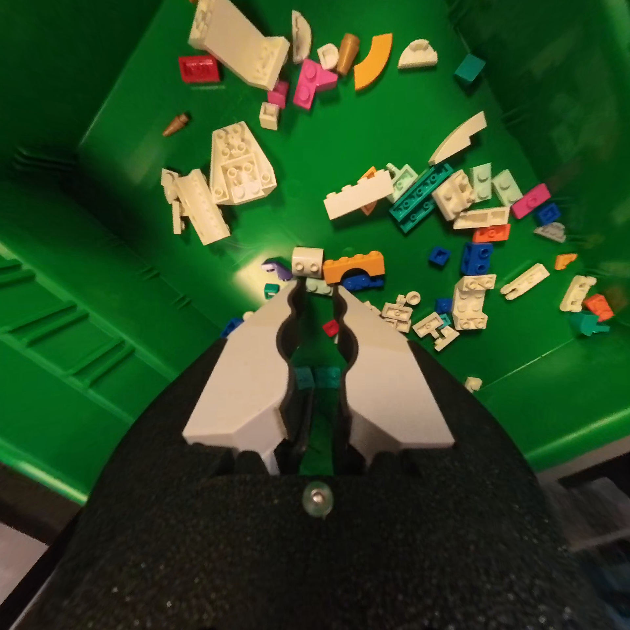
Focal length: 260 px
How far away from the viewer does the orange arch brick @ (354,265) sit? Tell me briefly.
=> The orange arch brick @ (354,265) lies at roughly 13.9 cm from the camera.
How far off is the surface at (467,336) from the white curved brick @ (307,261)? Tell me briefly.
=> The 3D distance between the white curved brick @ (307,261) and the surface at (467,336) comes to 11.0 cm.
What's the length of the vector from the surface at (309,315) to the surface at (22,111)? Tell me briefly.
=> The distance from the surface at (309,315) to the surface at (22,111) is 14.8 cm.
